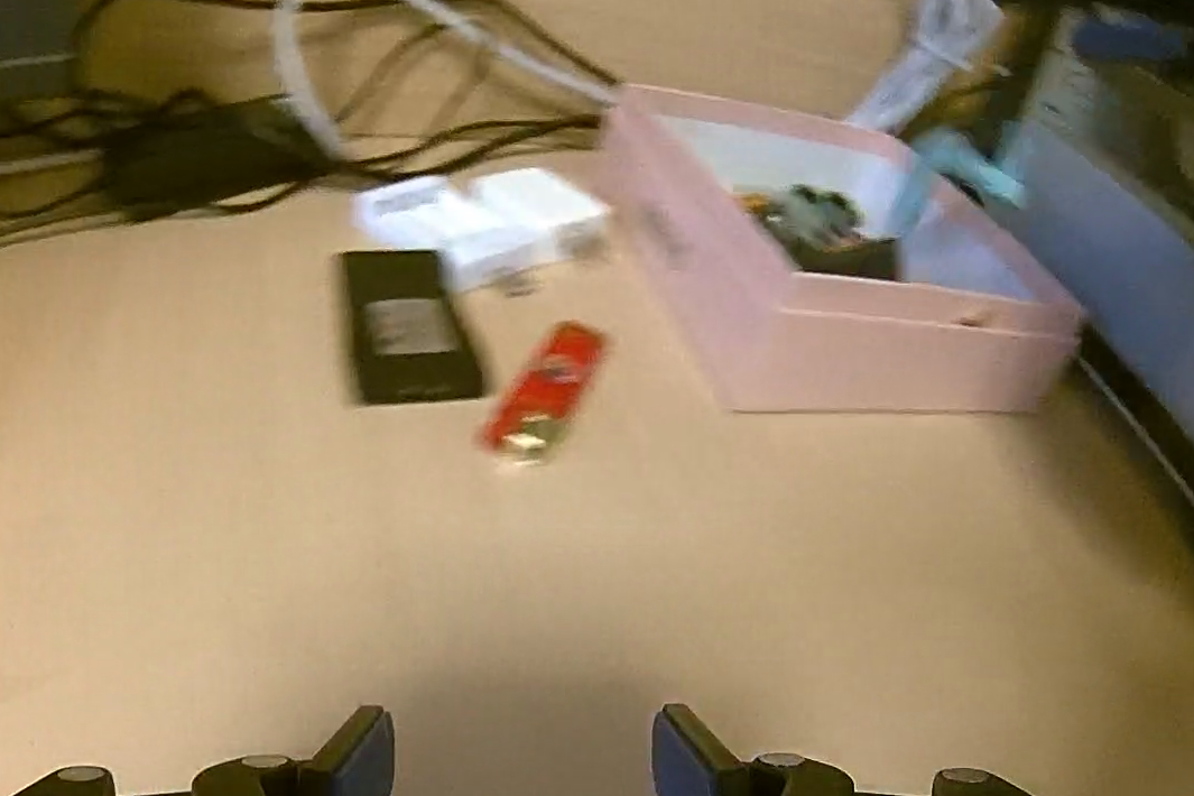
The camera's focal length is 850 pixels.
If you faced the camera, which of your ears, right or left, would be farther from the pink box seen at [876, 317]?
right

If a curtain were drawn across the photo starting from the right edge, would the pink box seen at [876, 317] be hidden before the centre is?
yes

